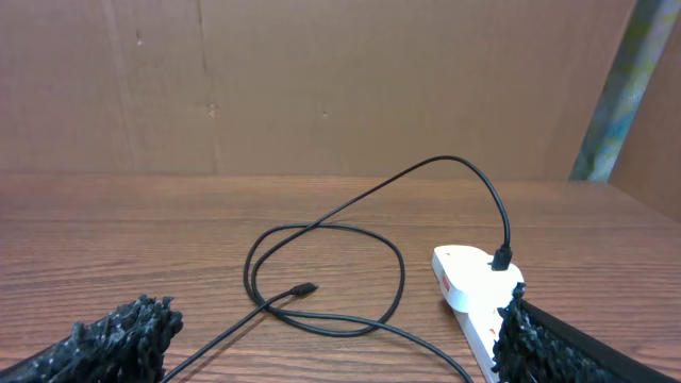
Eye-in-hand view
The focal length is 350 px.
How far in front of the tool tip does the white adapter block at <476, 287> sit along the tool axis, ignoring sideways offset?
6.5 inches

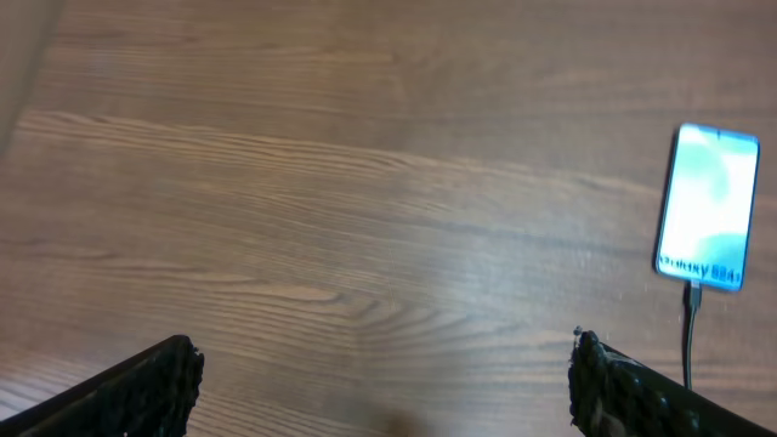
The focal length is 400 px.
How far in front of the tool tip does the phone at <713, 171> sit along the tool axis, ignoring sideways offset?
12.0 inches

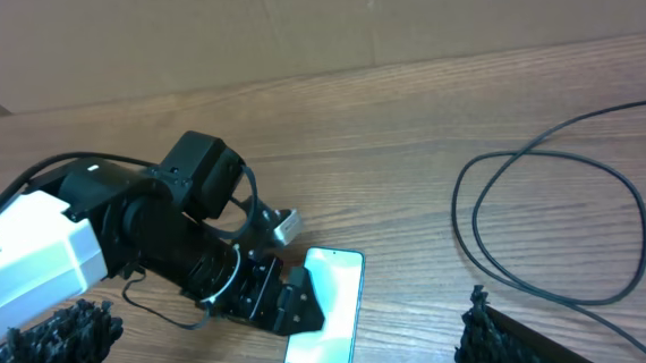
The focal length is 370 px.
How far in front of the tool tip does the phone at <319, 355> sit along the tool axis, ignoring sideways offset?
9.0 inches

